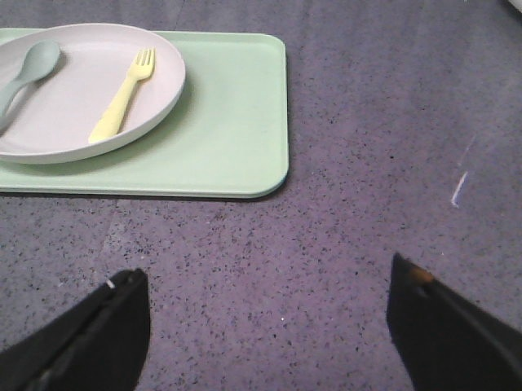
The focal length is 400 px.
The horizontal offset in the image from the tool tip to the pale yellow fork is 14 cm to the left.
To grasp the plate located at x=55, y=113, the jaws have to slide left.
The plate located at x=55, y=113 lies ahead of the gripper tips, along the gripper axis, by 30 cm.
